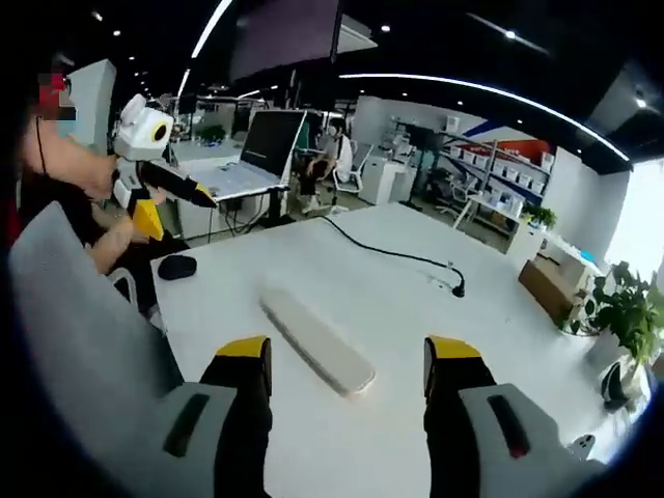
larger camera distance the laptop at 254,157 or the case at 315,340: laptop
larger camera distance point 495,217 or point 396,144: point 396,144
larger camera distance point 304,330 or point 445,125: point 445,125
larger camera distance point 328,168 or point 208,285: point 328,168
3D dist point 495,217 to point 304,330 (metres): 4.77
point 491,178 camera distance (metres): 4.05
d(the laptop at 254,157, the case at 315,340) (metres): 0.70
